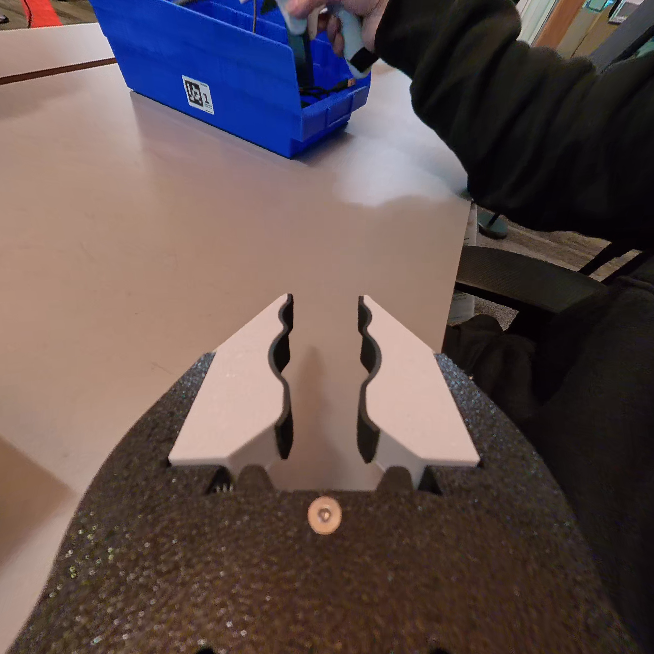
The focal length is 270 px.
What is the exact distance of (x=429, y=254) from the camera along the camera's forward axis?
28.4 cm

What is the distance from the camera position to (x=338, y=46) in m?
0.344

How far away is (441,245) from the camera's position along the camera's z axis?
0.298 meters

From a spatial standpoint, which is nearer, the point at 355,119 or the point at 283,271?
the point at 283,271

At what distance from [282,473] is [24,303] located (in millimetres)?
202

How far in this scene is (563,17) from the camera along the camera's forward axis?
2.436 metres

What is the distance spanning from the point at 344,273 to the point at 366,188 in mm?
157

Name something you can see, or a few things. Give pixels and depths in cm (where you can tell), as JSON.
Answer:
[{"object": "table", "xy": [141, 230], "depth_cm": 23.6}, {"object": "blue bin", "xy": [240, 52], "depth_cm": 27.8}, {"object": "black chair", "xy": [524, 279], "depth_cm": 32.8}, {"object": "hub", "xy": [300, 49]}, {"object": "orange-tipped plug", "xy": [350, 83], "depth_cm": 39.2}]

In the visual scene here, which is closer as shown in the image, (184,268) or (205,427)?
(205,427)

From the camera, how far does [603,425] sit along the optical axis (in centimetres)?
16.0

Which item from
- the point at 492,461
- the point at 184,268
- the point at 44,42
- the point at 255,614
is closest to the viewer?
the point at 255,614

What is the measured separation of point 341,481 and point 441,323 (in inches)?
5.83

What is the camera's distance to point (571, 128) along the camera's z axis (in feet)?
0.848

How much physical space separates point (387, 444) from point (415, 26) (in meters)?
0.421

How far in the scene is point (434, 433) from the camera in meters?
0.069

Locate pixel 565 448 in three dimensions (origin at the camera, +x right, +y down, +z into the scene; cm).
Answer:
(14.6, 7.5, 16.9)

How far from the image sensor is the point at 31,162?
263 millimetres

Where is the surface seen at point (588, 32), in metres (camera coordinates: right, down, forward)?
(3.171, -3.577, 3.333)
